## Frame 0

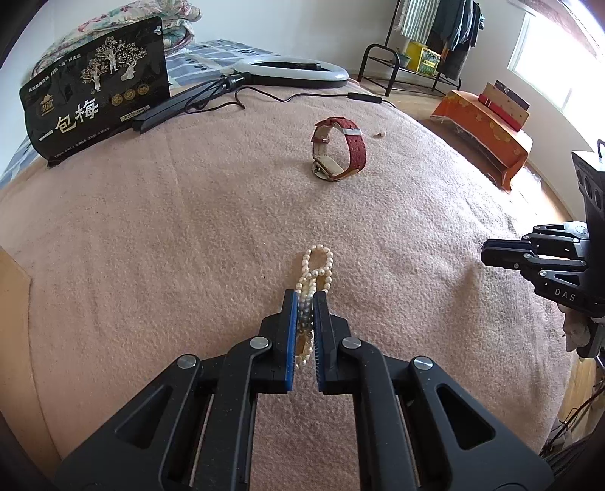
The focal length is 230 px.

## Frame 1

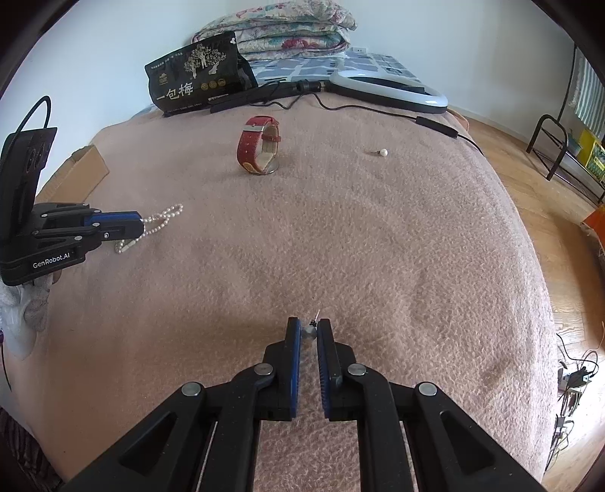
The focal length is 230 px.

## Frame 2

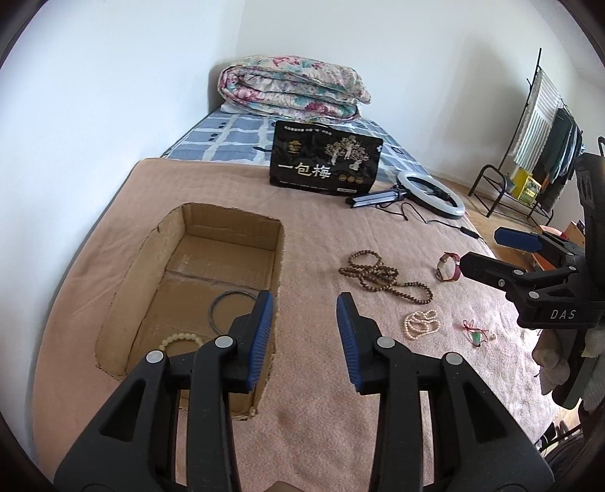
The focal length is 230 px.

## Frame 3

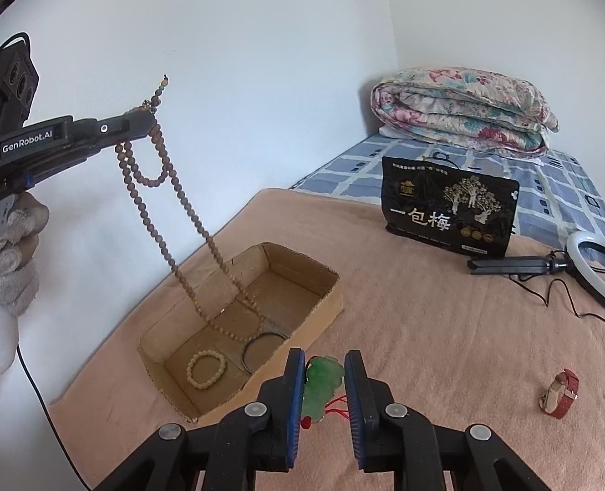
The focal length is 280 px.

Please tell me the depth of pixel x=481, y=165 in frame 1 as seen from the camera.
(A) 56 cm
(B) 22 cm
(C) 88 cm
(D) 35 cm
(B) 22 cm

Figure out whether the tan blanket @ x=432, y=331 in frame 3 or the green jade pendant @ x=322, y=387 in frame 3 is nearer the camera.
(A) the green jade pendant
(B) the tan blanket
(A) the green jade pendant

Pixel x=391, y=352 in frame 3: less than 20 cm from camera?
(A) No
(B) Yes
(A) No

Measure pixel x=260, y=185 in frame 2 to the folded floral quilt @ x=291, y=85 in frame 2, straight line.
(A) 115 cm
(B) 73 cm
(B) 73 cm

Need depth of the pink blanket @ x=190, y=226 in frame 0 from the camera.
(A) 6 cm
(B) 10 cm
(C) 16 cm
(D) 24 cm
(C) 16 cm

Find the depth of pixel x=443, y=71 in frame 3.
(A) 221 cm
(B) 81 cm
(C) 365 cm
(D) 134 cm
(B) 81 cm

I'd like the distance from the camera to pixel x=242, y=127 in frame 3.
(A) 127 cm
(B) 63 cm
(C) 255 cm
(B) 63 cm

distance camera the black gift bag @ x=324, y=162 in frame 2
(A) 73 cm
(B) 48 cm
(B) 48 cm

